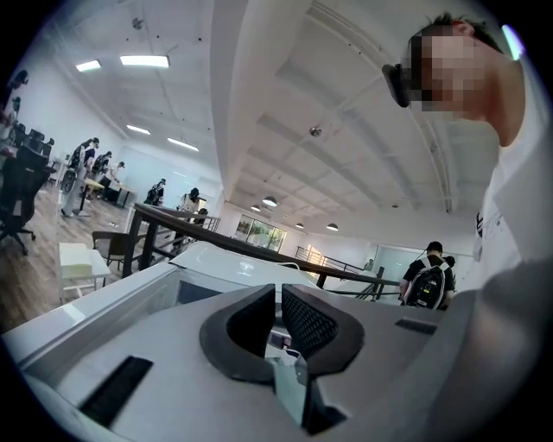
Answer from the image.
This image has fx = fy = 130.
(1) What's the range from the camera to the surface at x=295, y=136?
[A] 10.2 meters
[B] 1.7 meters
[C] 3.1 meters
[D] 5.6 meters
Solution: [C]
(2) Depth-wise, the surface at x=296, y=243 or the surface at x=285, y=101: which comes first?
[A] the surface at x=296, y=243
[B] the surface at x=285, y=101
Solution: [B]
(3) Camera-to-surface at x=293, y=120 range?
[A] 2.6 meters
[B] 4.3 meters
[C] 7.0 meters
Solution: [A]
(4) Could you estimate how far the surface at x=191, y=119 is from the camera?
[A] 1.7 meters
[B] 0.9 meters
[C] 3.2 meters
[D] 6.1 meters
Solution: [C]
